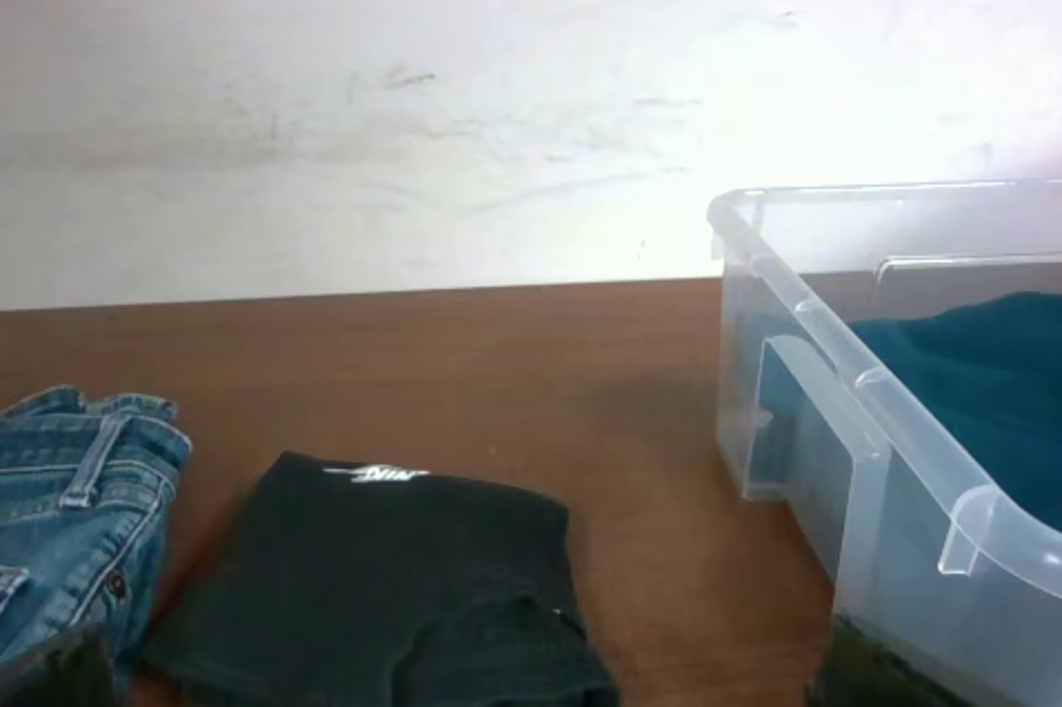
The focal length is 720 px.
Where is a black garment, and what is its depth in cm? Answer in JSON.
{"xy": [374, 634], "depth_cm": 27.1}
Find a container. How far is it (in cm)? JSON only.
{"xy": [1045, 612], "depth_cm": 16.6}
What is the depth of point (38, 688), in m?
0.078
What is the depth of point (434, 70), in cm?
53.4
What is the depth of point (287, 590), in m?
0.290
